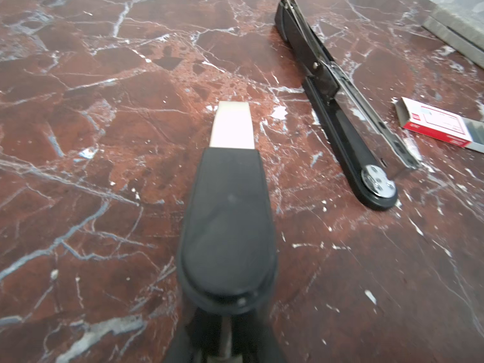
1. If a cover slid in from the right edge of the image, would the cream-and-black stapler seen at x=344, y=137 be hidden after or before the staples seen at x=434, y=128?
after
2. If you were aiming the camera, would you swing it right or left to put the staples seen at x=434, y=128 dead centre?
right
